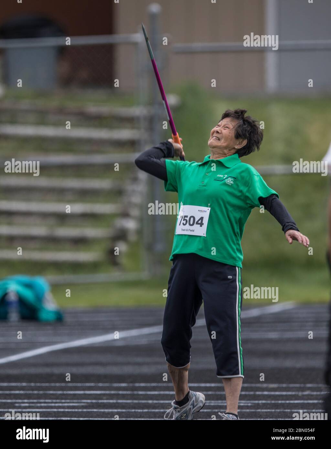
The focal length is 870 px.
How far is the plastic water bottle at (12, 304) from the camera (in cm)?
1082.8
